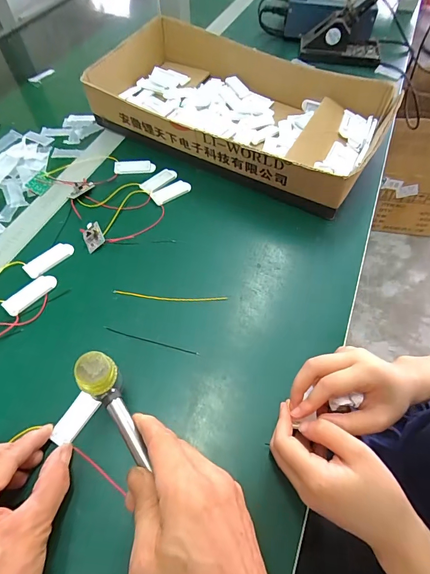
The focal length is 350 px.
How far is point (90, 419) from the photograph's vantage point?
337 millimetres

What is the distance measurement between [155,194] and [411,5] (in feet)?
3.104

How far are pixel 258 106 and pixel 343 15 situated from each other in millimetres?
298

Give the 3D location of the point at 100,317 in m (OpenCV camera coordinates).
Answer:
(-0.126, 0.033, 0.390)

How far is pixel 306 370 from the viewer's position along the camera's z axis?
0.308 metres

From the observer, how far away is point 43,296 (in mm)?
402

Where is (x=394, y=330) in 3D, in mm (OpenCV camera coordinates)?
(628, 151, 1211)

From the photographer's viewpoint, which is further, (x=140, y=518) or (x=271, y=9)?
(x=271, y=9)

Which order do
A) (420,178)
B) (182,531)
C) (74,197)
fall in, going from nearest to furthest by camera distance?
(182,531) < (74,197) < (420,178)

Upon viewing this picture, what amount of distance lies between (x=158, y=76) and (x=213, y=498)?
629 millimetres

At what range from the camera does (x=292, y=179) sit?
17.12 inches

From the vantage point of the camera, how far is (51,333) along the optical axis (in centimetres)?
38.2

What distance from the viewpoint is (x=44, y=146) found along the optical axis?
0.555 metres

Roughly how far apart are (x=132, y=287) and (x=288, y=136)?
1.112 ft

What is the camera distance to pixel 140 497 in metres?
0.242

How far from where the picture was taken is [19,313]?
0.389m

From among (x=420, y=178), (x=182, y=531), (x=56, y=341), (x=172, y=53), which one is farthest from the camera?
(x=420, y=178)

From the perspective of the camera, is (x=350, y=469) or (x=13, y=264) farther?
(x=13, y=264)

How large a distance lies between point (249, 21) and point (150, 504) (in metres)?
0.950

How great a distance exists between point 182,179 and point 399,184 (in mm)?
1038

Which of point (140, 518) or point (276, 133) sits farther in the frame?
point (276, 133)

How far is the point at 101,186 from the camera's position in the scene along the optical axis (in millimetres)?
491

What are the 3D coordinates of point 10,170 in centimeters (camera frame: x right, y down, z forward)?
(-30.1, -17.3, 51.9)
